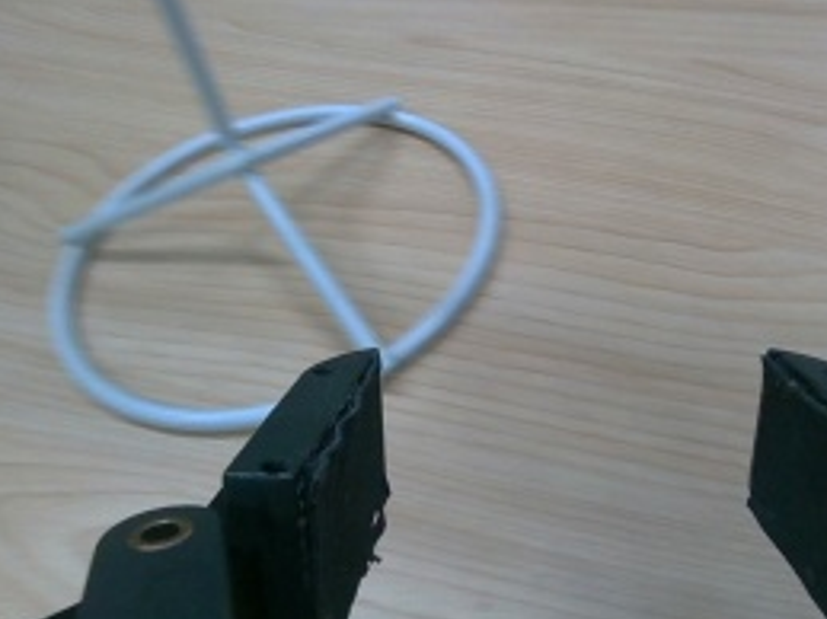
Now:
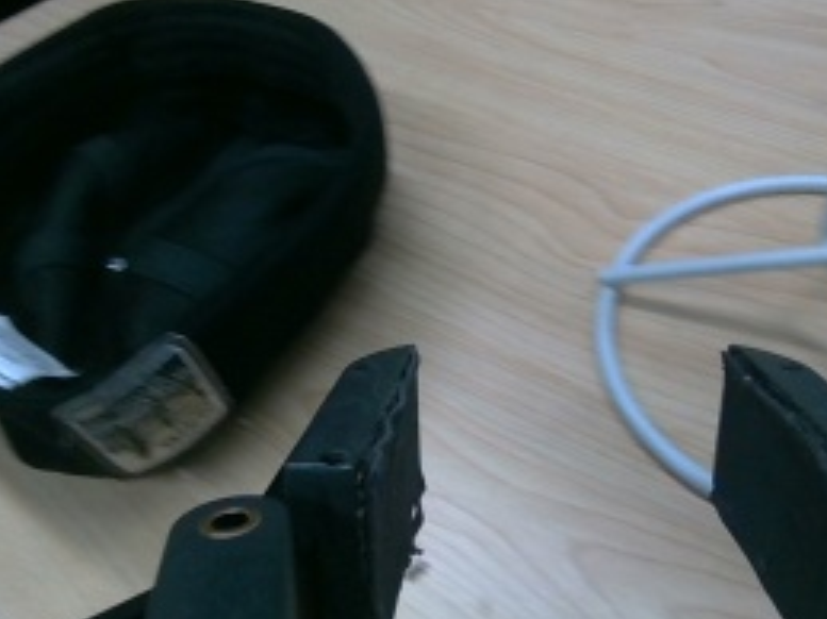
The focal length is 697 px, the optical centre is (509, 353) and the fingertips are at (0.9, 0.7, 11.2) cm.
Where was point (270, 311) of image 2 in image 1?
out of view
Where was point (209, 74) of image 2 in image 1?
out of view
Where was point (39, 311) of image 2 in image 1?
out of view
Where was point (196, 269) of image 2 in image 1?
out of view
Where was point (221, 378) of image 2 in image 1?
out of view
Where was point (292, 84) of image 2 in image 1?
out of view
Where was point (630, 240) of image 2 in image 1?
[106, 197]
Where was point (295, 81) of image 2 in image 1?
out of view
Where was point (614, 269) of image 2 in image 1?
[77, 226]
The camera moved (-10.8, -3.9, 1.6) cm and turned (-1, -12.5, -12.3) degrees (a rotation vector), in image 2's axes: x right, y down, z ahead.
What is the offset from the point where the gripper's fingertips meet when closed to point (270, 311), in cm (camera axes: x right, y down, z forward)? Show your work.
Same point in image 1: out of view, so can't triangulate
Depth ≈ 19.7 cm
Right of the camera = (x - centre x) · depth / focal length = (270 - 509) · 19.7 / 697 = -6.8 cm
Down from the camera = (y - centre y) · depth / focal length = (311 - 353) · 19.7 / 697 = -1.2 cm
From the fingertips = (right, down, depth) - fingertips = (-6.8, -1.2, 19.7) - (0.9, 0.7, 11.2) = (-7.7, -1.9, 8.5) cm
Between the fingers? no
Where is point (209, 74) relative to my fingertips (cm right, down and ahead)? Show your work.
Same point in image 1: out of view, so can't triangulate
Depth ≈ 27.9 cm
Right of the camera ≈ -12.1 cm
Down from the camera ≈ -11.3 cm
From the fingertips = (right, down, depth) - fingertips = (-12.1, -11.3, 27.9) - (0.9, 0.7, 11.2) = (-13.0, -12.0, 16.7) cm
Between the fingers? no
